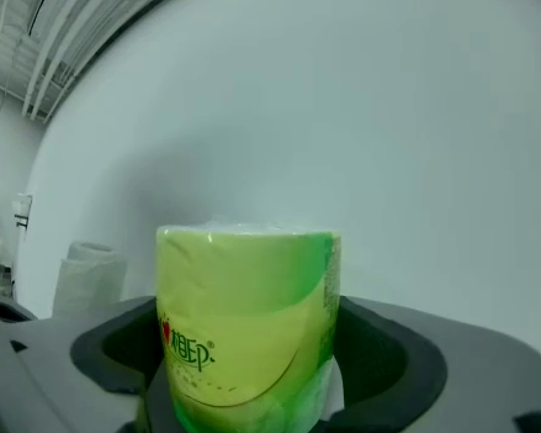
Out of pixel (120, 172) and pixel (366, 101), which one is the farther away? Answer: Pixel (120, 172).
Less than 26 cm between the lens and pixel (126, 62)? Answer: No.
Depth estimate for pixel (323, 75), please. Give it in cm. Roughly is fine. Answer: About 17 cm.
